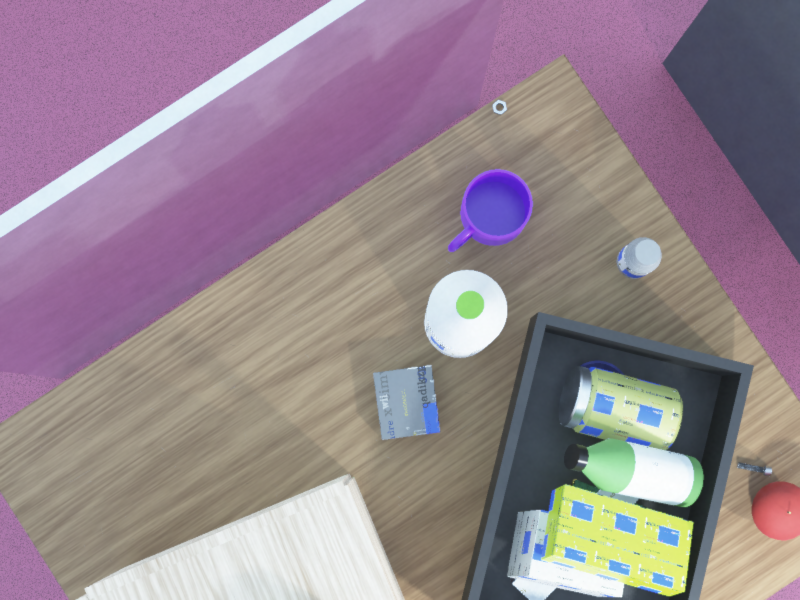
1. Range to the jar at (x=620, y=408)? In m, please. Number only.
1.90
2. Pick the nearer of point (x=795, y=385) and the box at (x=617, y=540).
box at (x=617, y=540)
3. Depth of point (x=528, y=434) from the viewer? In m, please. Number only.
2.01
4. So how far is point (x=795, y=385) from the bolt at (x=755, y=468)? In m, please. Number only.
0.98
